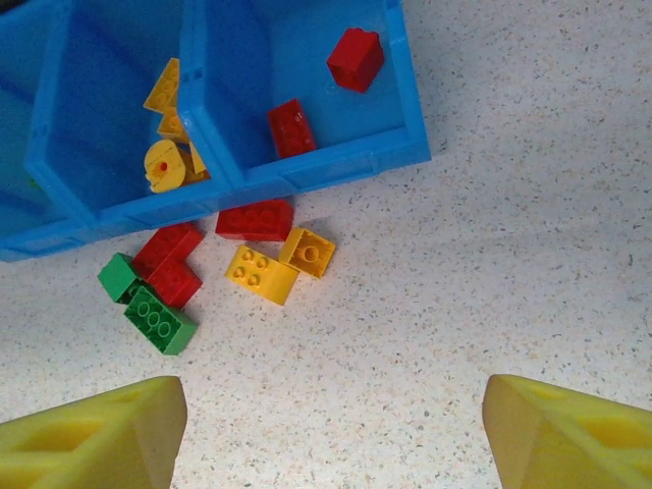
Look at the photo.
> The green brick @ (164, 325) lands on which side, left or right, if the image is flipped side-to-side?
right
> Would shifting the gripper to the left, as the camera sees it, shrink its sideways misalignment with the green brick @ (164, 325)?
yes
